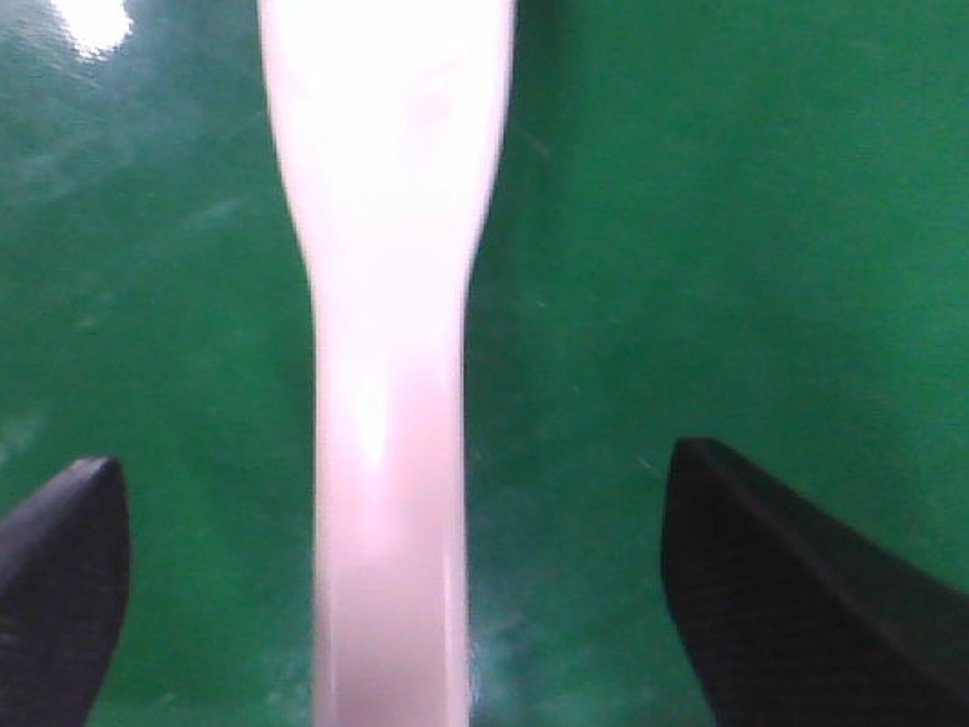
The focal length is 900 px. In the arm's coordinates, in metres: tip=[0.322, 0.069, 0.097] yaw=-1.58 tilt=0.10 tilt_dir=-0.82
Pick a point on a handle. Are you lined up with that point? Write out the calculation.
Handle: at (388, 246)
Where the gripper would land: (379, 432)
Error right in the picture ≈ 0.001 m
Error up in the picture ≈ 0.029 m
Picture right, in the arm's axes = (cos(yaw), sin(yaw)) = (cos(-1.58), sin(-1.58)) = (-0.009, -1.000)
Picture up, in the arm's axes = (-sin(yaw), cos(yaw)) = (1.000, -0.009)
Move = error right · picture right + error up · picture up = 0.001 · (-0.009, -1.000) + 0.029 · (1.000, -0.009) = (0.029, -0.001) m
Target = tip + move = (0.322, 0.069) + (0.029, -0.001) = (0.351, 0.068) m
Distance to move = √(0.029² + (-0.001)²) = 0.029 m
Lined up (within 0.02 m)? 0.029 ≥ 0.02, so no
